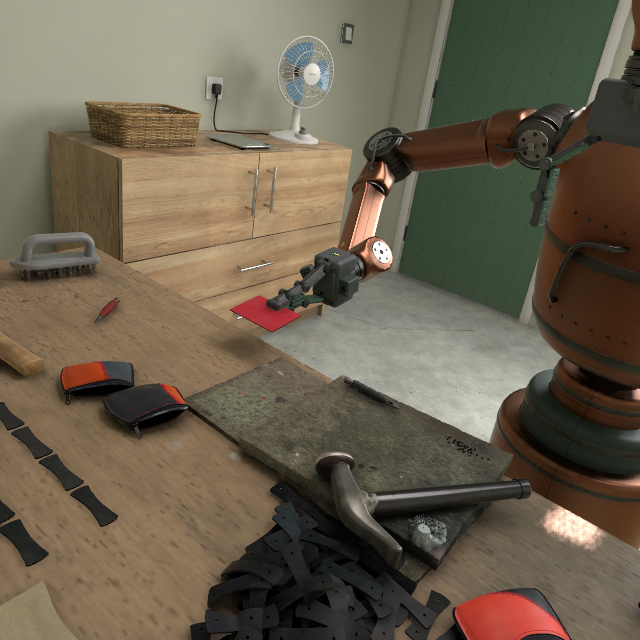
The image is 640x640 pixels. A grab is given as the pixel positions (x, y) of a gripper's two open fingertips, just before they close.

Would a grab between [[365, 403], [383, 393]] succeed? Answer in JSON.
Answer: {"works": true}

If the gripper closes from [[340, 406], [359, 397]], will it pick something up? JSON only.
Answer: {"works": false, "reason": "misses"}

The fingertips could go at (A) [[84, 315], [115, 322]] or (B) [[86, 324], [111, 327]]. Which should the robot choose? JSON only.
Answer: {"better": "A", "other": "slips"}

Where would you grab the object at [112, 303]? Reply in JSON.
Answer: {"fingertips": [[98, 308], [121, 311]]}

